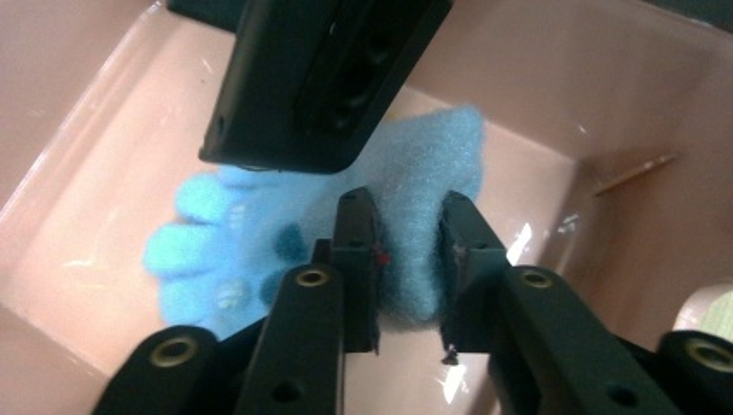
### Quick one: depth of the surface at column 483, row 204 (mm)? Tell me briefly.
From the viewpoint of this photo, the surface at column 483, row 204 is 160 millimeters away.

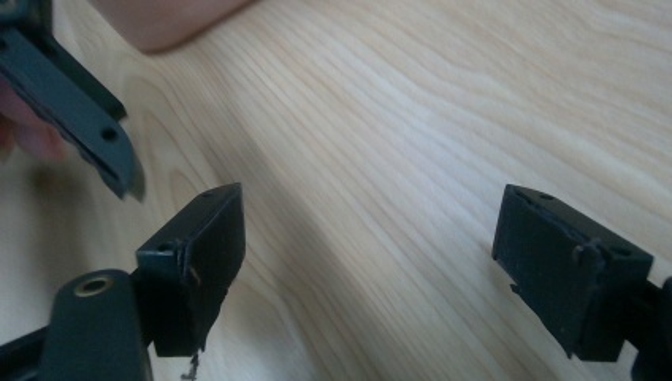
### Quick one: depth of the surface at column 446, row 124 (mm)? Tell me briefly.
From the viewpoint of this photo, the surface at column 446, row 124 is 135 millimeters away.

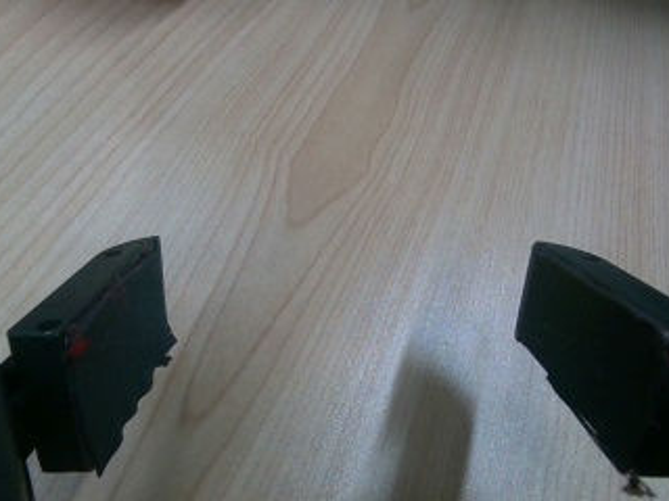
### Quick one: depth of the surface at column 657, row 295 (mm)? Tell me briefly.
From the viewpoint of this photo, the surface at column 657, row 295 is 74 millimeters away.

